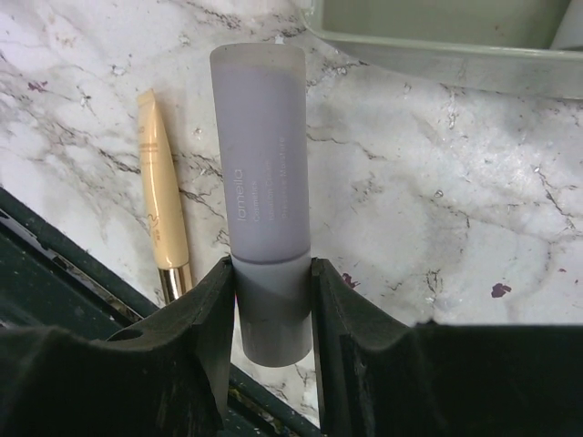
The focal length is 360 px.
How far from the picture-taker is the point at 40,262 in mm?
250

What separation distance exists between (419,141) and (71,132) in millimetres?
205

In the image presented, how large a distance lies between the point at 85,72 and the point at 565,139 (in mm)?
258

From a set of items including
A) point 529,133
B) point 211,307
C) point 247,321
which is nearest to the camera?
point 211,307

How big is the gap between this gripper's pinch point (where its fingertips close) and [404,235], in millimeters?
77

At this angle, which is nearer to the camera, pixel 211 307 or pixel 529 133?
pixel 211 307

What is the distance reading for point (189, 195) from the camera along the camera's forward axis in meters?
0.211

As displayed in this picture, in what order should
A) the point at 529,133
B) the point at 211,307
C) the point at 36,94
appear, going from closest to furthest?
the point at 211,307 → the point at 529,133 → the point at 36,94

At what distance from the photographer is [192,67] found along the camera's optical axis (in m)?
0.193

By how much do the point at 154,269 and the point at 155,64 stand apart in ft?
0.405

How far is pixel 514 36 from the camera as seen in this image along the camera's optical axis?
0.523ft

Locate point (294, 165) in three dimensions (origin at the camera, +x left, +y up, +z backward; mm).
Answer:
(0, 19, -123)

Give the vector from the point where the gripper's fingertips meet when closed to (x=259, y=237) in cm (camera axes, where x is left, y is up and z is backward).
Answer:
(0.6, 1.4, 2.4)

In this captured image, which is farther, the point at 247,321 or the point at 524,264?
the point at 524,264

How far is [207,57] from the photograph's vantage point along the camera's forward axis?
191 mm

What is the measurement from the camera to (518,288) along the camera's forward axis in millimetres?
184

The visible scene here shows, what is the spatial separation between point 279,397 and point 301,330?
115mm

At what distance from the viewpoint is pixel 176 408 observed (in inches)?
2.64

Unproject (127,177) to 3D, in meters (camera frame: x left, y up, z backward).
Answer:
(0.102, 0.026, -0.218)

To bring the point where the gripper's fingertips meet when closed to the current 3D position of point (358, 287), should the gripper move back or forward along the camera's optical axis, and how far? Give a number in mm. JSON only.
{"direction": "forward", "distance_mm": 53}

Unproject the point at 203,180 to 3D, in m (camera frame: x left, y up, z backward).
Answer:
(0.053, 0.023, -0.207)

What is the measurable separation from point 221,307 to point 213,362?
0.016 m

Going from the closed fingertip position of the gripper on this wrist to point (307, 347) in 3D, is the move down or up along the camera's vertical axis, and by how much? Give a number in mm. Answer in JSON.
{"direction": "down", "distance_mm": 32}

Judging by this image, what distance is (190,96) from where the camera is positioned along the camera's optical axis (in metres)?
0.197

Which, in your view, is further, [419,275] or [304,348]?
[419,275]

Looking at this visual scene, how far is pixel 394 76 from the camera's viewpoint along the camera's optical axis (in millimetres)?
174

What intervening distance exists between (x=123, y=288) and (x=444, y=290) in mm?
203
